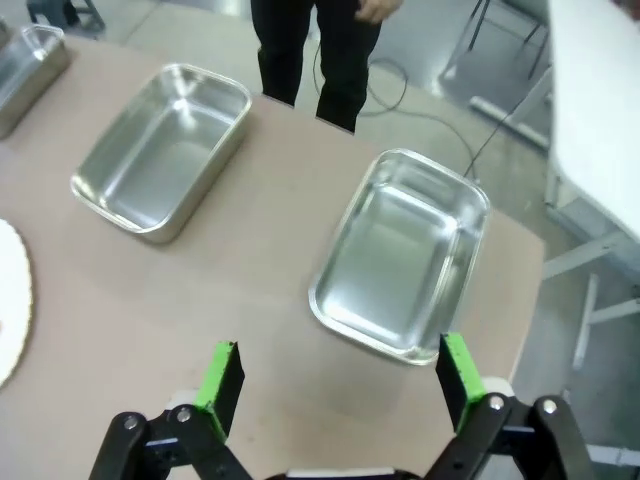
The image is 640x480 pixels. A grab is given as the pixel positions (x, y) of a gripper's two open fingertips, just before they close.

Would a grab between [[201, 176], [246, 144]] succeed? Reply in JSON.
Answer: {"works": false, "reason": "finger_hits_object"}

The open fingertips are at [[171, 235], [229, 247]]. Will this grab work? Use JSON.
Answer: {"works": false, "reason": "finger_hits_object"}

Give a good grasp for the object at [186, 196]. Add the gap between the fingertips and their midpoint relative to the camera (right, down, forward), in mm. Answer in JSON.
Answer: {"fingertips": [[197, 156], [251, 164]], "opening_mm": 58, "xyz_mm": [-98, -88, 349]}

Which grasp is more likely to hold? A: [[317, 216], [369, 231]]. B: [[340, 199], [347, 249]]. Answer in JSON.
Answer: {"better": "A", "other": "slips"}

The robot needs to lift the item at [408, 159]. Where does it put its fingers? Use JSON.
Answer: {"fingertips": [[442, 241], [485, 264]]}

